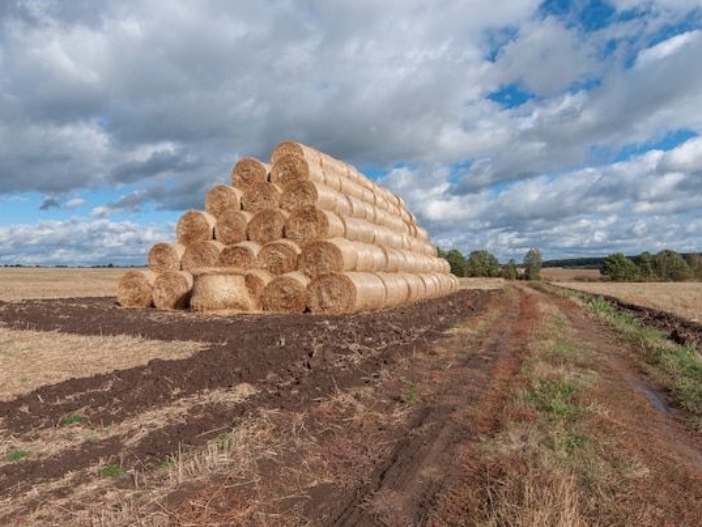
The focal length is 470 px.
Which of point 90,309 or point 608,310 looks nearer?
point 90,309

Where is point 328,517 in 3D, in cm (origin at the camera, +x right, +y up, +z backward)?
(-15, -175, -325)

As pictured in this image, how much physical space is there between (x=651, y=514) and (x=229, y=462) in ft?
10.5

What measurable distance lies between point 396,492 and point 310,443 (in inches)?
47.5

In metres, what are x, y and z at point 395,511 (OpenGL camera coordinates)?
(0.31, -1.74, -3.28)

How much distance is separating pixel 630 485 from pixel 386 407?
9.10 ft

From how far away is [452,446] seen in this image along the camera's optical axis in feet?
14.4

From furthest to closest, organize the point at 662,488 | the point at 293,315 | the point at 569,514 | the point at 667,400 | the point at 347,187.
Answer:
1. the point at 347,187
2. the point at 293,315
3. the point at 667,400
4. the point at 662,488
5. the point at 569,514

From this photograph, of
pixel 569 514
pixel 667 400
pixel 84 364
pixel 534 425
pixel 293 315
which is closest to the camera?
pixel 569 514

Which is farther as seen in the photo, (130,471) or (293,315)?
(293,315)

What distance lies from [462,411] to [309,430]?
1818 mm

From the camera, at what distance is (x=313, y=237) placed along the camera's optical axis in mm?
15210

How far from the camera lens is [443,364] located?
26.3 ft

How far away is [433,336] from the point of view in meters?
10.9

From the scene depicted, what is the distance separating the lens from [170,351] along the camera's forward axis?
8.74m

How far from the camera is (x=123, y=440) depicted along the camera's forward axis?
14.9 ft

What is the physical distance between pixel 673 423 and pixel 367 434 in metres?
3.55

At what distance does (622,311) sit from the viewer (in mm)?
19196

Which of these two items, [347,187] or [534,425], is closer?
[534,425]

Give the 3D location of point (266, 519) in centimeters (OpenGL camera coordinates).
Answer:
(-57, -172, -317)

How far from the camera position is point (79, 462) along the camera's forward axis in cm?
403

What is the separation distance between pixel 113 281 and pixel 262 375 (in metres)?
34.9

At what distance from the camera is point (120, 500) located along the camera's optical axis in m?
3.38
